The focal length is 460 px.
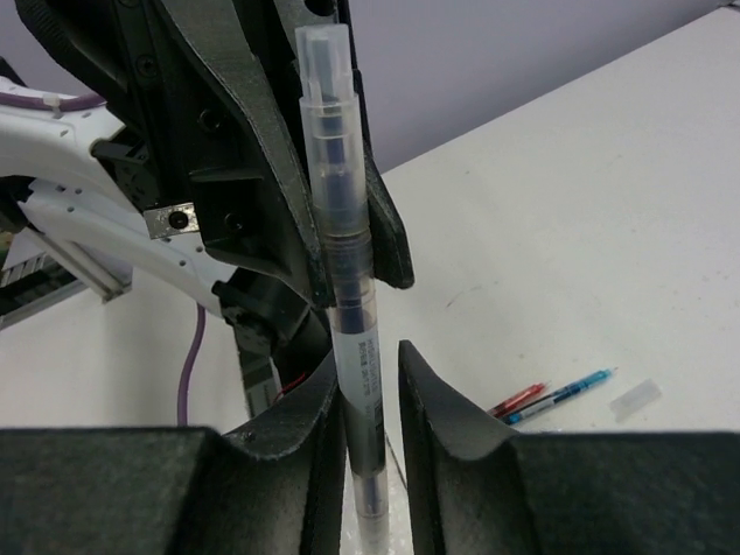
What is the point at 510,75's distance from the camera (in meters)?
0.682

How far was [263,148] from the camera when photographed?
0.098m

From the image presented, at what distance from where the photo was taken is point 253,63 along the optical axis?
0.352ft

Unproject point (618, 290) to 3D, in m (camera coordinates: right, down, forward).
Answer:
(0.243, 0.013, 0.443)

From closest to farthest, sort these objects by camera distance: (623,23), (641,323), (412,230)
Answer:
(641,323), (412,230), (623,23)

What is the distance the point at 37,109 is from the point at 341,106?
0.325 metres

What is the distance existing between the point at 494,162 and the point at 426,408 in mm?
577

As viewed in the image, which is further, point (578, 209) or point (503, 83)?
point (503, 83)

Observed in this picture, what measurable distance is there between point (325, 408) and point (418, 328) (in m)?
0.402

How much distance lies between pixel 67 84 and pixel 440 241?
1.489ft

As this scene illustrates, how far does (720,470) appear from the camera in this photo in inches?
1.25

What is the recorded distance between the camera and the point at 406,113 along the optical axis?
2.203ft

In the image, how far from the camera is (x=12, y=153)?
331 mm

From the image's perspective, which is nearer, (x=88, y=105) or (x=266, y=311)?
(x=88, y=105)

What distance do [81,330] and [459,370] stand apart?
1.757 feet

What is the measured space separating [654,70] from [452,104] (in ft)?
0.923

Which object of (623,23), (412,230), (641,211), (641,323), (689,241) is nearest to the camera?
(641,323)

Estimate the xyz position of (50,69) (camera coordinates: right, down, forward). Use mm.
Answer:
(-344, -225, 501)

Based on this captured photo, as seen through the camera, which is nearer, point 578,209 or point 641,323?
point 641,323

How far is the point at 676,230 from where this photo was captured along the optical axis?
0.464 meters

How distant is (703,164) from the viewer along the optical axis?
50.5cm

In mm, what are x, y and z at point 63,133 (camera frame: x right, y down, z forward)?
(-193, -91, 291)

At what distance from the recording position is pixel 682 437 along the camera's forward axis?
0.033 m
